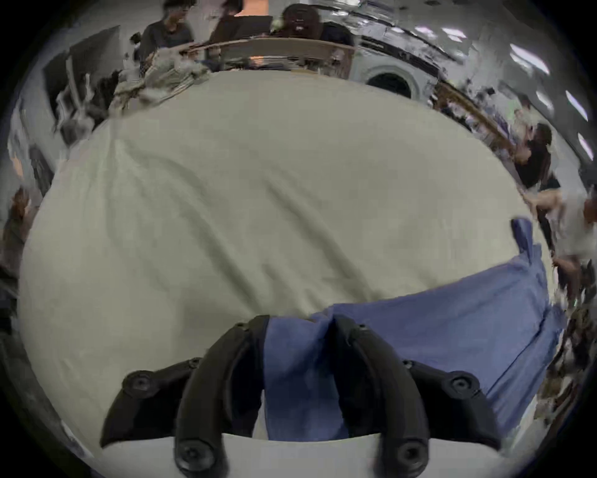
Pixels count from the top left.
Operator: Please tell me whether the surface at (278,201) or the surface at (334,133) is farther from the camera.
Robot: surface at (334,133)
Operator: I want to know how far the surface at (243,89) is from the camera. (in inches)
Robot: 11.1
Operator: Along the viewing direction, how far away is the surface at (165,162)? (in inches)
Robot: 6.0
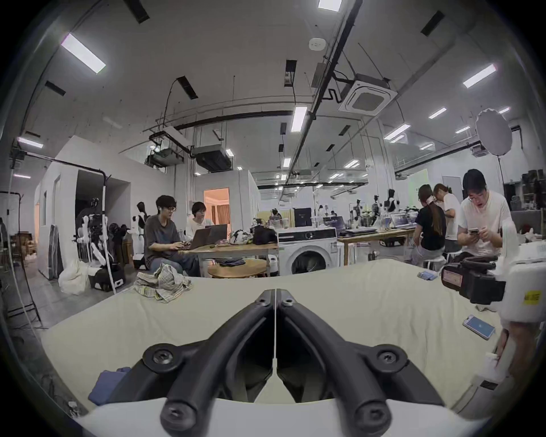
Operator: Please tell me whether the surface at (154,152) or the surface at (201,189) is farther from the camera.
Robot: surface at (201,189)
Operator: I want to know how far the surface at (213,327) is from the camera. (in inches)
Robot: 19.7
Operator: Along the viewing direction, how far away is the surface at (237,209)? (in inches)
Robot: 250.5
